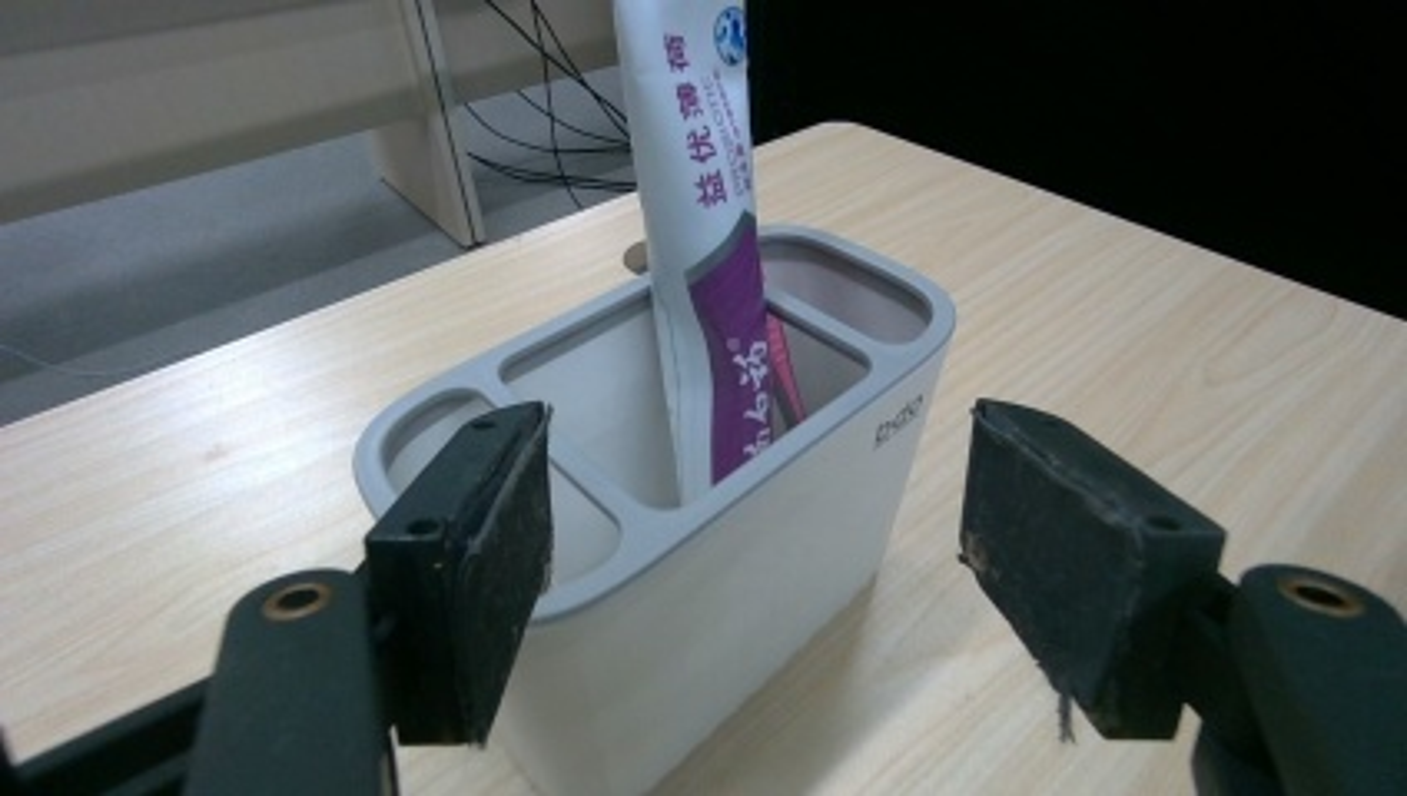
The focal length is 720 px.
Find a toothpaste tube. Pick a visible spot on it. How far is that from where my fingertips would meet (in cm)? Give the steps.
Where the fingertips would meet: pixel (768, 439), depth ≈ 11.2 cm
Toothpaste tube: pixel (681, 38), depth ≈ 15.8 cm
Forward = object depth - fingertip depth = 15.8 - 11.2 = 4.6 cm
Right of the fingertips ≈ -1.5 cm
Down from the fingertips ≈ -8.6 cm
Distance = sqrt(forward^2 + right^2 + down^2) = sqrt(4.6^2 + (-1.5)^2 + (-8.6)^2) = 9.9 cm
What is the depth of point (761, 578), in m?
0.176
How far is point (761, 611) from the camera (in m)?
0.190
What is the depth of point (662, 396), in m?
0.224
